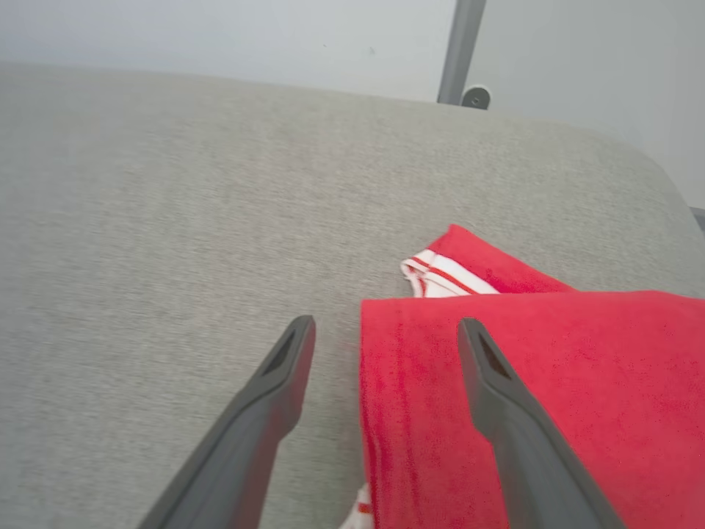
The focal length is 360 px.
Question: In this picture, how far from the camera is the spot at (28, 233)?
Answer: 23.1 cm

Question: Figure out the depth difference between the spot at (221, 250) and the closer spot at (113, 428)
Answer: 5.3 cm

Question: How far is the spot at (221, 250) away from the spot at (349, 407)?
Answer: 12.1 cm

